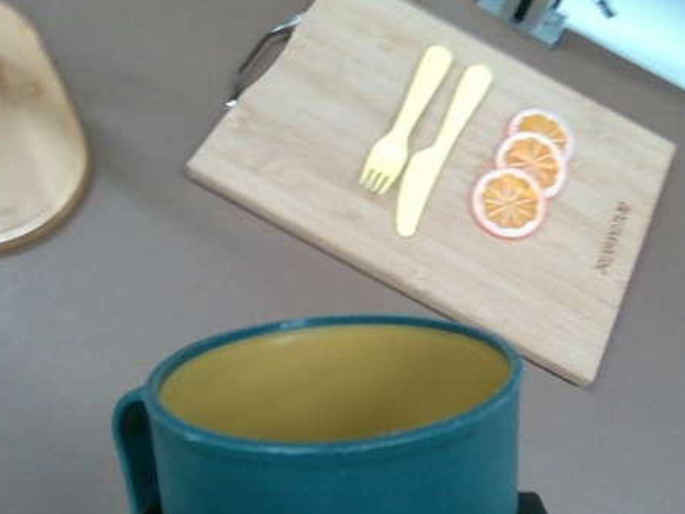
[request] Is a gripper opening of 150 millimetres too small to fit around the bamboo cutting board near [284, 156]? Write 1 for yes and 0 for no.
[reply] 1
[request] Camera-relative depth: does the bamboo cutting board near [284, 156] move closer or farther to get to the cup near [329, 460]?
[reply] closer
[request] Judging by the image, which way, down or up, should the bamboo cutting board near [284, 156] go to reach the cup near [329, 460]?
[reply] down
